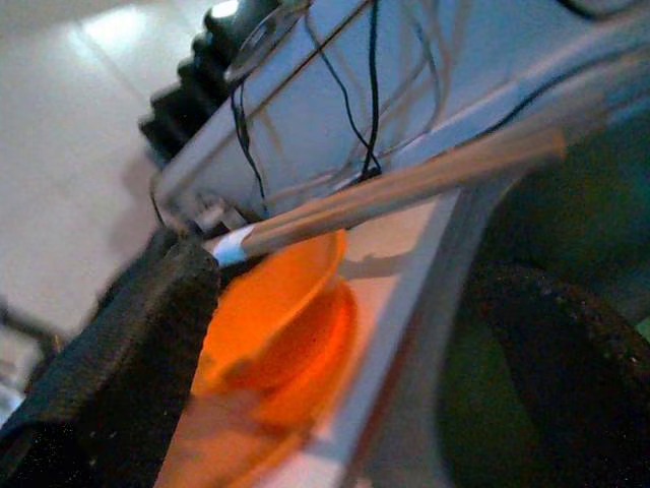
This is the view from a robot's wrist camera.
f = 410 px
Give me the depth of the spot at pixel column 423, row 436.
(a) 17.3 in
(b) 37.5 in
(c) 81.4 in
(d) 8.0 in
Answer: (d)
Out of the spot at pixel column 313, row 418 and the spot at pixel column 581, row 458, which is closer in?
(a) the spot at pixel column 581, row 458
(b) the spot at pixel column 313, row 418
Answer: (a)
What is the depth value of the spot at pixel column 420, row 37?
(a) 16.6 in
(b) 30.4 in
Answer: (a)
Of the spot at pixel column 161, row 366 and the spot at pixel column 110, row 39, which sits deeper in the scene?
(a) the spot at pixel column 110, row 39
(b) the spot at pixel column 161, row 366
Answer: (a)
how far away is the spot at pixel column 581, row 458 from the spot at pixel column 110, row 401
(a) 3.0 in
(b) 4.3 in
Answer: (a)
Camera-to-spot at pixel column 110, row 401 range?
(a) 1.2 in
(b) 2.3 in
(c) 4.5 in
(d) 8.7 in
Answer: (b)
